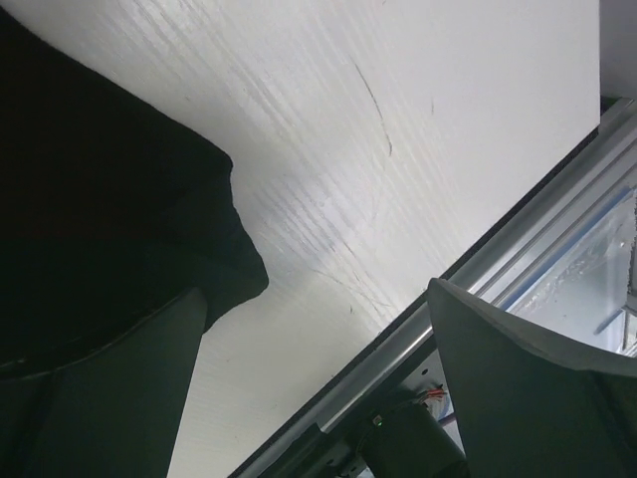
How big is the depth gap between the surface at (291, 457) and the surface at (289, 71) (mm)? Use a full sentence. The depth offset of the surface at (291, 457) relative to the surface at (289, 71) is 145 mm.
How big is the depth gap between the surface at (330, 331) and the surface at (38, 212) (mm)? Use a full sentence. The depth offset of the surface at (330, 331) relative to the surface at (38, 212) is 111 mm.
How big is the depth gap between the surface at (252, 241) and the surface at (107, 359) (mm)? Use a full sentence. The depth offset of the surface at (252, 241) relative to the surface at (107, 359) is 92 mm.
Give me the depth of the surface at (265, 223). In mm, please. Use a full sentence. The surface at (265, 223) appears at a camera distance of 172 mm.
